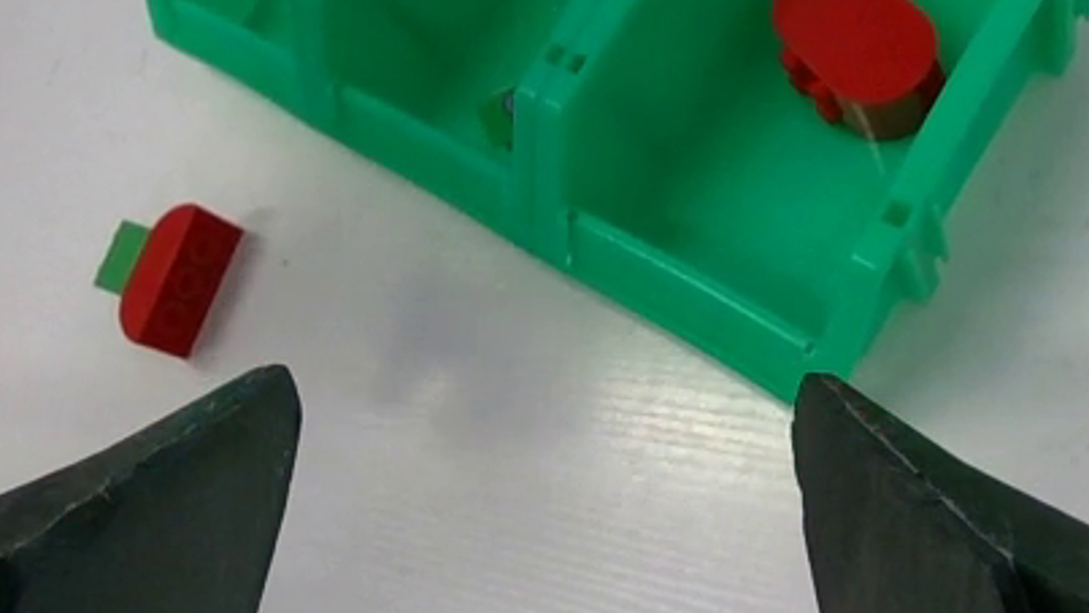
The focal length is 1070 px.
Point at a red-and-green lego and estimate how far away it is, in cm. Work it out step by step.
Position in the image: (174, 276)
Edges: (134, 339), (190, 204)
Span in the image = sqrt((190 - 134)^2 + (339 - 204)^2) = 146 px
Actual span ≈ 6.0 cm
Depth = focal length * actual span / span in the image = 1070 * 6.0 / 146 = 44.0 cm
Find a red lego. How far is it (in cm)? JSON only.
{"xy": [855, 36], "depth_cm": 34.2}
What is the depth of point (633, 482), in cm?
36.2
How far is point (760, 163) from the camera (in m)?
0.378
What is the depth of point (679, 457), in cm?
35.9
